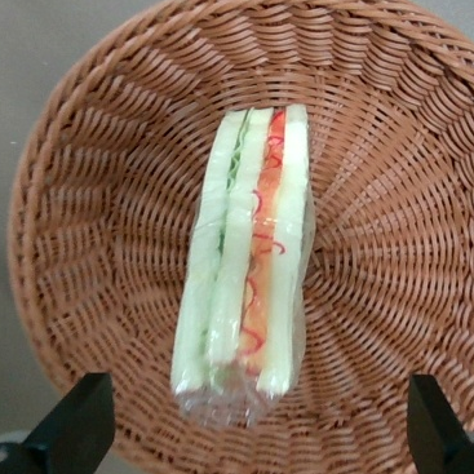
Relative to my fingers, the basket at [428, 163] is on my right.
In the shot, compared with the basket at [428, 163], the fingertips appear lower.
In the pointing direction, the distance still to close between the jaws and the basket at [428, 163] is 139 mm.
